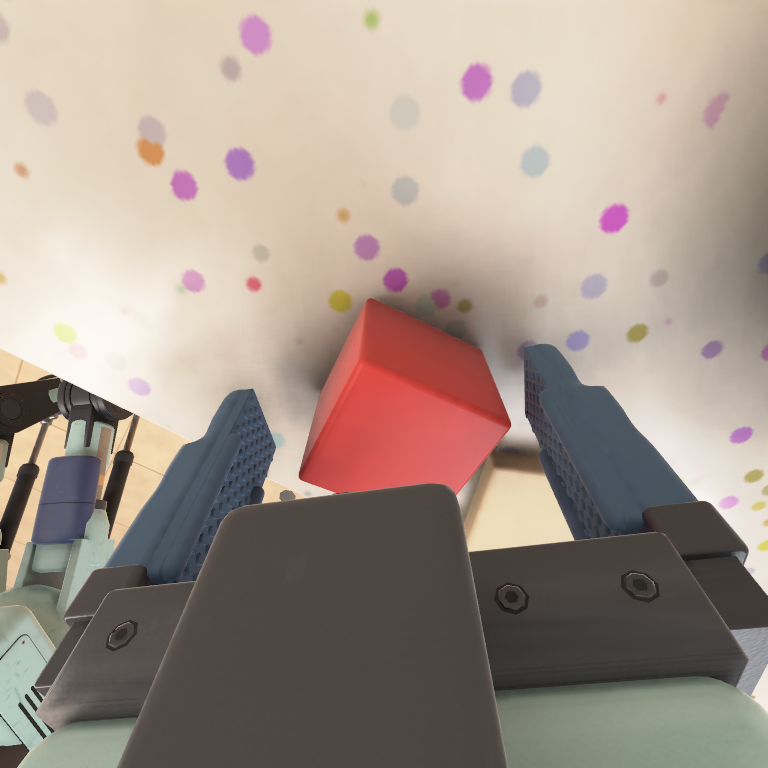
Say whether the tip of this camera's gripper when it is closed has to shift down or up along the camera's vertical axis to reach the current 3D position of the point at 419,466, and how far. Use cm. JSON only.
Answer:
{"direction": "down", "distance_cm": 1.9}

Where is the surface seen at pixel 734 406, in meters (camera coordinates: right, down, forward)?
(0.141, 0.009, 0.175)

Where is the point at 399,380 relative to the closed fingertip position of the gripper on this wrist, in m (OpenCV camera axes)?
(0.002, -0.007, -0.043)

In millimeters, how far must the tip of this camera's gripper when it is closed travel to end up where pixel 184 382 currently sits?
83

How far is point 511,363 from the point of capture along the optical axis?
0.166 metres

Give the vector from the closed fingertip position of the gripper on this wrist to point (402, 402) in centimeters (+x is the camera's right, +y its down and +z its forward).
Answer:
(0.3, -0.1, -4.0)

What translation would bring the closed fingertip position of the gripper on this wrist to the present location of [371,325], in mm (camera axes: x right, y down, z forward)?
(-6, -24, -27)

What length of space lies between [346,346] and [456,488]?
0.197 ft

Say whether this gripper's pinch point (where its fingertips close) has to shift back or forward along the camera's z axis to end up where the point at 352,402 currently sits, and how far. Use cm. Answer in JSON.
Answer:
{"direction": "back", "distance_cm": 4.0}

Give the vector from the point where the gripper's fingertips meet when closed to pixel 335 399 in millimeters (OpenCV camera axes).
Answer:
(-16, -2, -35)

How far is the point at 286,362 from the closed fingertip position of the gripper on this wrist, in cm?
4.3

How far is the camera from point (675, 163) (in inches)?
5.12

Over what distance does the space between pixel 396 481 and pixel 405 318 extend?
2.18 inches

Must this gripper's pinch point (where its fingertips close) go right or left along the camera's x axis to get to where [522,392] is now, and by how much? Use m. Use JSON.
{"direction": "right", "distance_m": 0.053}

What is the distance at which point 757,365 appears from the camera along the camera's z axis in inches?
6.49

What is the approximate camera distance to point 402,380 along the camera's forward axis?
115 mm

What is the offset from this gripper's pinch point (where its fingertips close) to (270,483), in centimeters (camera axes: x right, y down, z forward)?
(-35.7, 30.5, 119.9)

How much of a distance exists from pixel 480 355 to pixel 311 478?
73 millimetres

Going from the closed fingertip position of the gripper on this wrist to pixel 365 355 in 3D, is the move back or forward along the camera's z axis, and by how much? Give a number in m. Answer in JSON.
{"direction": "back", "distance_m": 0.044}

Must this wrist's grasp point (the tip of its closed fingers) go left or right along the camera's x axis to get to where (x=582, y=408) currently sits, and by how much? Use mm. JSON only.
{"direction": "right", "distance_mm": 48}
